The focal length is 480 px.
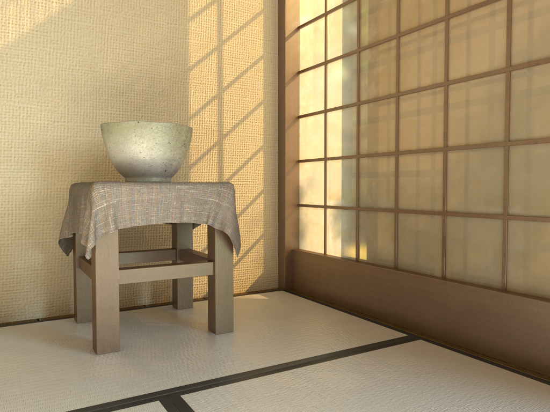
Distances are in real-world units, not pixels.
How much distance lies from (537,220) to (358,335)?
758 millimetres

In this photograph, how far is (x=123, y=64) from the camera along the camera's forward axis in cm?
227

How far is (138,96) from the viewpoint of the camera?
2.31 meters

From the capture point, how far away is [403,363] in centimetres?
155

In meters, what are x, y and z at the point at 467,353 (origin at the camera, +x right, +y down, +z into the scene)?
(0.66, 0.51, 1.64)

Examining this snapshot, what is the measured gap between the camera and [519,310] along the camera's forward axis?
1.54m

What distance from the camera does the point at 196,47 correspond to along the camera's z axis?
8.04 feet

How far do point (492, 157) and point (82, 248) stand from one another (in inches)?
64.6

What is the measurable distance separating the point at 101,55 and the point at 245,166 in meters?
0.90

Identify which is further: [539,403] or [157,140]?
[157,140]

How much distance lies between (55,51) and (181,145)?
2.62 feet

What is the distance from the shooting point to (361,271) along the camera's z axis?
220cm

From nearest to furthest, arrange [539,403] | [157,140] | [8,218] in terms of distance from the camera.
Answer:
1. [539,403]
2. [157,140]
3. [8,218]

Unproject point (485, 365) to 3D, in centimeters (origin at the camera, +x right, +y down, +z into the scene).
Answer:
(68, 51, 153)

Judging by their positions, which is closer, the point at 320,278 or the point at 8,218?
the point at 8,218

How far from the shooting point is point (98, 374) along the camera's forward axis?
146cm

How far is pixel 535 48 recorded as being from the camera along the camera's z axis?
1527 millimetres

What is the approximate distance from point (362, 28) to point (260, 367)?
1.59 meters

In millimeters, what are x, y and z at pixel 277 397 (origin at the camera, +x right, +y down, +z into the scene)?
(7, 522, 1299)

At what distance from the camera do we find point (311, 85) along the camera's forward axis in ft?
8.49

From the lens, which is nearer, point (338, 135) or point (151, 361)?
point (151, 361)

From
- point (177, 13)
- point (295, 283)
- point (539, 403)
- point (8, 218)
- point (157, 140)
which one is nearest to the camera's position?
point (539, 403)

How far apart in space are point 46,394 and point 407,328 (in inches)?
52.8
